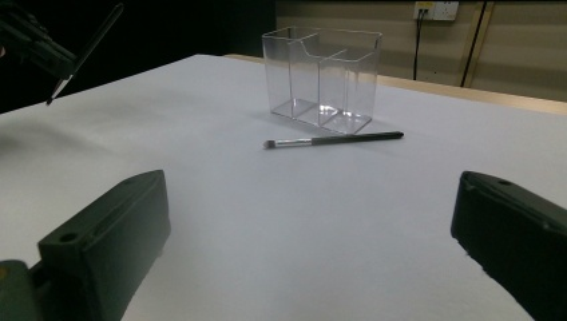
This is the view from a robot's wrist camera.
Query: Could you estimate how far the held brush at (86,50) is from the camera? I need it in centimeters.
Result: 31 centimeters.
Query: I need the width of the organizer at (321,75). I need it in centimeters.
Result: 13 centimeters.
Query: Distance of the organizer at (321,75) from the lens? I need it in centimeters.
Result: 31 centimeters.
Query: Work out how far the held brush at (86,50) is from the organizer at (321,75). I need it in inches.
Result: 10 inches.
